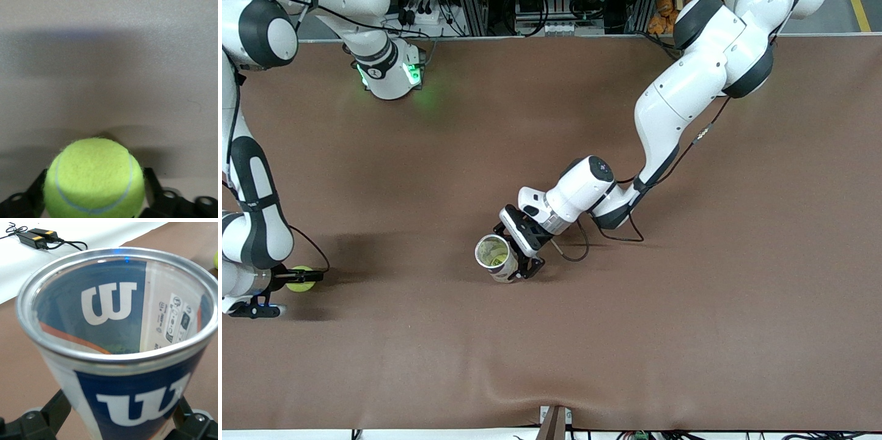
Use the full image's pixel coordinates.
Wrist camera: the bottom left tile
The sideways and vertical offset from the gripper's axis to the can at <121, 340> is 0.1 cm to the right and 5.7 cm up.
